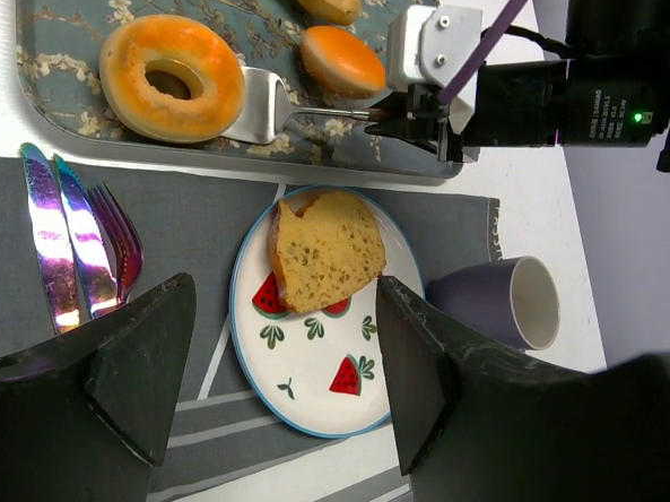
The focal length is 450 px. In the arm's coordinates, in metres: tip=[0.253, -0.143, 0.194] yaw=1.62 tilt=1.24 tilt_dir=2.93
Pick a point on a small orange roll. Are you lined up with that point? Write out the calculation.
Small orange roll: pixel (342, 61)
Going straight down, the gripper lands at: (131, 319)
Offset right in the image ≈ 0.145 m
Offset up in the image ≈ 0.227 m
Image right, in the arm's axes = (cos(yaw), sin(yaw)) = (cos(1.62), sin(1.62)) = (-0.049, 0.999)
Image up, in the arm's axes = (-sin(yaw), cos(yaw)) = (-0.999, -0.049)
Move = offset right × image right + offset up × image up = 0.145 × (-0.049, 0.999) + 0.227 × (-0.999, -0.049) = (-0.234, 0.134) m
Goal = tip + move = (0.253, -0.143) + (-0.234, 0.134) = (0.019, -0.009) m
Length of the move = √((-0.234)² + 0.134²) = 0.270 m
Lined up (within 0.02 m)? 0.270 ≥ 0.02, so no
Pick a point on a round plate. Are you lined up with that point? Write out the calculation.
Round plate: pixel (320, 395)
Going straight down, the gripper lands at: (131, 319)
Offset right in the image ≈ 0.153 m
Offset up in the image ≈ -0.053 m
Image right, in the arm's axes = (cos(yaw), sin(yaw)) = (cos(1.62), sin(1.62)) = (-0.049, 0.999)
Image up, in the arm's axes = (-sin(yaw), cos(yaw)) = (-0.999, -0.049)
Move = offset right × image right + offset up × image up = 0.153 × (-0.049, 0.999) + (-0.053) × (-0.999, -0.049) = (0.045, 0.155) m
Goal = tip + move = (0.253, -0.143) + (0.045, 0.155) = (0.298, 0.012) m
Length of the move = √(0.045² + 0.155²) = 0.161 m
Lined up (within 0.02 m)? 0.161 ≥ 0.02, so no
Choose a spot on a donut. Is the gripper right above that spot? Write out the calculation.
Donut: pixel (171, 78)
Going straight down, the gripper lands at: (131, 319)
Offset right in the image ≈ 0.003 m
Offset up in the image ≈ 0.164 m
Image right, in the arm's axes = (cos(yaw), sin(yaw)) = (cos(1.62), sin(1.62)) = (-0.049, 0.999)
Image up, in the arm's axes = (-sin(yaw), cos(yaw)) = (-0.999, -0.049)
Move = offset right × image right + offset up × image up = 0.003 × (-0.049, 0.999) + 0.164 × (-0.999, -0.049) = (-0.164, -0.005) m
Goal = tip + move = (0.253, -0.143) + (-0.164, -0.005) = (0.089, -0.148) m
Length of the move = √((-0.164)² + (-0.005)²) = 0.164 m
Lined up (within 0.02 m)? 0.164 ≥ 0.02, so no
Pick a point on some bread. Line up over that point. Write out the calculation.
Bread: pixel (325, 248)
Going straight down, the gripper lands at: (131, 319)
Offset right in the image ≈ 0.135 m
Offset up in the image ≈ 0.059 m
Image right, in the arm's axes = (cos(yaw), sin(yaw)) = (cos(1.62), sin(1.62)) = (-0.049, 0.999)
Image up, in the arm's axes = (-sin(yaw), cos(yaw)) = (-0.999, -0.049)
Move = offset right × image right + offset up × image up = 0.135 × (-0.049, 0.999) + 0.059 × (-0.999, -0.049) = (-0.066, 0.132) m
Goal = tip + move = (0.253, -0.143) + (-0.066, 0.132) = (0.187, -0.011) m
Length of the move = √((-0.066)² + 0.132²) = 0.148 m
Lined up to begin with (within 0.02 m)? 0.148 ≥ 0.02, so no
